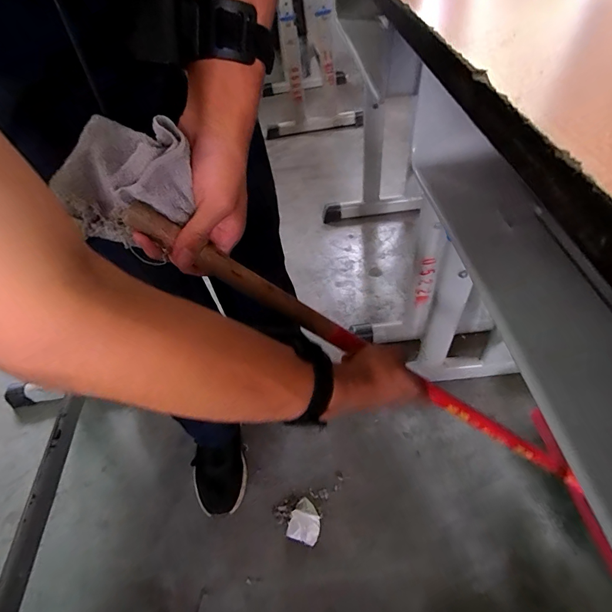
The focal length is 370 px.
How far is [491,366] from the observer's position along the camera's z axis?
2.644ft

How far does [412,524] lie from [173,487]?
48.2 centimetres

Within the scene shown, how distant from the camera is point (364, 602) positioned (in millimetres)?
626

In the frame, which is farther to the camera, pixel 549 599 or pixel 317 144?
pixel 317 144

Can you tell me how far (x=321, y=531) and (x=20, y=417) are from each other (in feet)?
2.520

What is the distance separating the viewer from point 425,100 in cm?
39.3

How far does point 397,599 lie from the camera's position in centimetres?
62.4

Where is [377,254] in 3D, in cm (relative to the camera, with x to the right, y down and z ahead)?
(22.7, -16.5, 116.2)

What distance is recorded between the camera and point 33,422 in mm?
870

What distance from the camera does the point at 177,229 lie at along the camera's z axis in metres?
0.295

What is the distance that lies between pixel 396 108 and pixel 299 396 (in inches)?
55.86

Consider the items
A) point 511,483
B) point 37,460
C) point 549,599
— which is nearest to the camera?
point 549,599

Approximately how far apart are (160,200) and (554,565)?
82.7cm

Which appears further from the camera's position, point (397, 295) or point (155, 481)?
point (397, 295)

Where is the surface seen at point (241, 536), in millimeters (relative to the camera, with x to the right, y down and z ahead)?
(-122, 439, 696)

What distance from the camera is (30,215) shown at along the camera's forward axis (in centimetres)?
14.5

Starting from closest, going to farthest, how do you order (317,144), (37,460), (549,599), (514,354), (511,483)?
(514,354)
(549,599)
(511,483)
(37,460)
(317,144)

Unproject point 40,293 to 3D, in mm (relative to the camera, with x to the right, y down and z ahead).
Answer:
(-106, -5, 145)

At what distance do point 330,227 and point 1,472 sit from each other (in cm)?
110.8

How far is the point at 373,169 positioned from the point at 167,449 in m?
0.925

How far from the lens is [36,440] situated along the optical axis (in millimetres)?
883

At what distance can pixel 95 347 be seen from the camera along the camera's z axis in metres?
0.159

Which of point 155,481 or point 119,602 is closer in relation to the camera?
point 119,602
